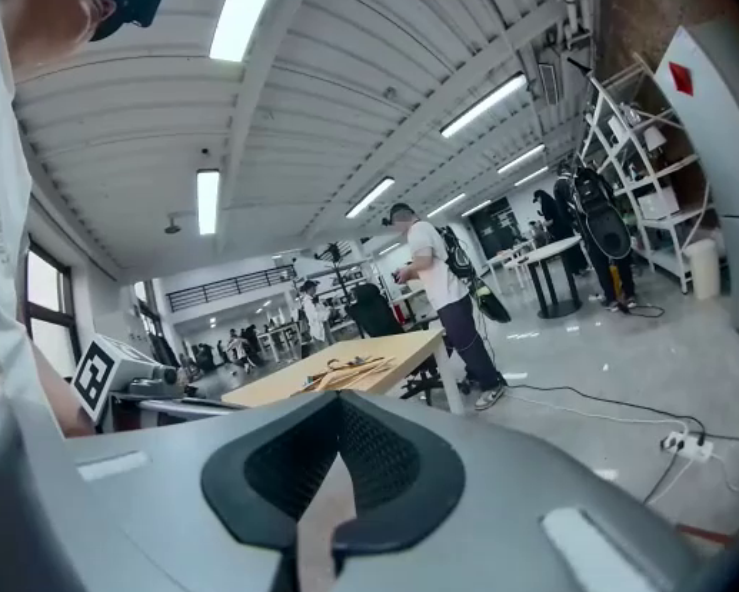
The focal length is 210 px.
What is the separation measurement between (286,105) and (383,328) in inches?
86.15

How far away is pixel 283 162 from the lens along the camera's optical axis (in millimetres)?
2177

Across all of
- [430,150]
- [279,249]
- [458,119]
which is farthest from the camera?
[279,249]

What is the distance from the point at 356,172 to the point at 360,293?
7.303 feet

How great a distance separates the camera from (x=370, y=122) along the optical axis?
2.113m

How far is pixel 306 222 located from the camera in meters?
4.104

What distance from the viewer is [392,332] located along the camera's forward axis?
6.260 feet

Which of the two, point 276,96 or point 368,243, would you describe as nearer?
point 276,96

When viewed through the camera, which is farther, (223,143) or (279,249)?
(279,249)

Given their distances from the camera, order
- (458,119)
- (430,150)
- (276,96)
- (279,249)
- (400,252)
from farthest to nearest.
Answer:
1. (400,252)
2. (279,249)
3. (430,150)
4. (458,119)
5. (276,96)

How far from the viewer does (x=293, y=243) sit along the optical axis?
4175 mm

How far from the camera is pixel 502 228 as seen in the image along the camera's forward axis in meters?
4.728

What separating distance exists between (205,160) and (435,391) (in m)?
3.171

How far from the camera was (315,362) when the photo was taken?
1.346 m

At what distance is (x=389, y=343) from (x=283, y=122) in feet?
7.141

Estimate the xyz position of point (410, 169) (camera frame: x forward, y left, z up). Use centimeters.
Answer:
(367.5, -82.7, 234.0)

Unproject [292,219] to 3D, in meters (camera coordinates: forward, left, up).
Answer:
(3.690, 1.416, 1.429)

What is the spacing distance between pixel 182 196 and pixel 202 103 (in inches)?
49.24

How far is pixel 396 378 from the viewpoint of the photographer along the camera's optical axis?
2.605ft

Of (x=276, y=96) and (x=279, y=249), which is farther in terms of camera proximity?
(x=279, y=249)

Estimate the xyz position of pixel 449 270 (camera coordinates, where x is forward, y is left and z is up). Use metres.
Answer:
(1.491, -0.563, 0.171)

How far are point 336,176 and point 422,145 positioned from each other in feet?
4.841

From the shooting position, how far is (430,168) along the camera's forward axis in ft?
12.805
